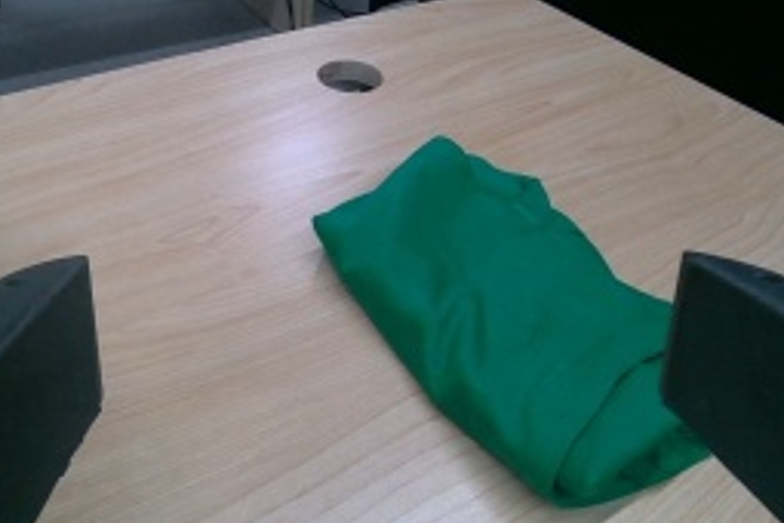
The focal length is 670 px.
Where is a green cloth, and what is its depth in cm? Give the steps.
Location: (496, 299)
Opposite edges: (374, 189), (678, 472)
Apparent size = sqrt((678 - 374)^2 + (472 - 189)^2) = 415 px
Physical size ≈ 18.4 cm
Depth = focal length * physical size / apparent size = 670 * 18.4 / 415 = 29.7 cm
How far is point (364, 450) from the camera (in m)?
0.271
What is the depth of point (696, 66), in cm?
119.4
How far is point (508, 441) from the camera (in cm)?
25.4
